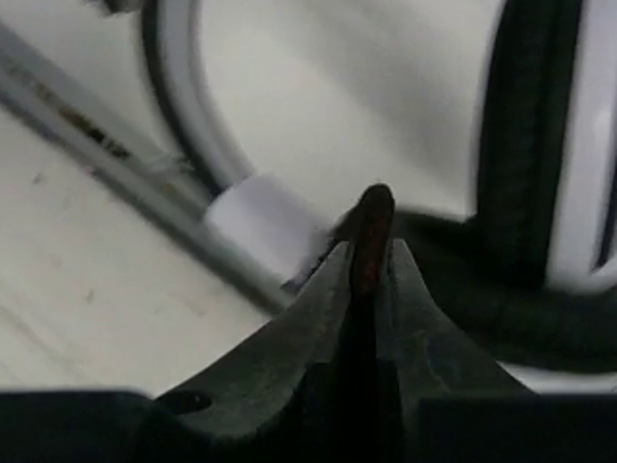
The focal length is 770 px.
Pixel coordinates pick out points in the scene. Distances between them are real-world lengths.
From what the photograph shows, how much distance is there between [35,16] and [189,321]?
0.611 feet

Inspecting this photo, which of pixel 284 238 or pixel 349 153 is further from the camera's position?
pixel 349 153

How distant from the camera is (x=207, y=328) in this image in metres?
0.423

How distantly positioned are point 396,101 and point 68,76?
0.180 m

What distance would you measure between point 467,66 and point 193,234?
0.170 m

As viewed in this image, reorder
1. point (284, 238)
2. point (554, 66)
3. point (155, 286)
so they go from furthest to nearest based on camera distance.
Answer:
point (155, 286)
point (284, 238)
point (554, 66)

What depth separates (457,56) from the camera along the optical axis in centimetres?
37.9

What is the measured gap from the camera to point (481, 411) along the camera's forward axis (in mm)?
34

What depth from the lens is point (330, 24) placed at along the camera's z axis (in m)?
0.391

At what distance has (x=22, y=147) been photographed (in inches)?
17.09

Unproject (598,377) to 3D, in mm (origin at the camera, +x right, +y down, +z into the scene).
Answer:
(83, 42, 214)

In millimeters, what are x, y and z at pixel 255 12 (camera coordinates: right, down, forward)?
(-28, -115, 399)

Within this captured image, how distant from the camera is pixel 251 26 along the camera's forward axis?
1.312 ft

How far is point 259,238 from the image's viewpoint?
0.237m

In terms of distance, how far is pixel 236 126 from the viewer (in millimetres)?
408

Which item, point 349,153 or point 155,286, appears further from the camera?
point 155,286

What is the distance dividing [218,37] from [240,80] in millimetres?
25

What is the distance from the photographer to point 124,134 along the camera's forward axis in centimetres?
42.3

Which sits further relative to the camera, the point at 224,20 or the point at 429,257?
the point at 224,20

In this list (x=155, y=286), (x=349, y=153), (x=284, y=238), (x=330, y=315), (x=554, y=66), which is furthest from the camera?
(x=155, y=286)

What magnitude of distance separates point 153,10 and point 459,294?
125 millimetres

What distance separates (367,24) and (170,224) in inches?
5.91

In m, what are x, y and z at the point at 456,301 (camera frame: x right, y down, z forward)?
(0.039, 0.018, 0.198)
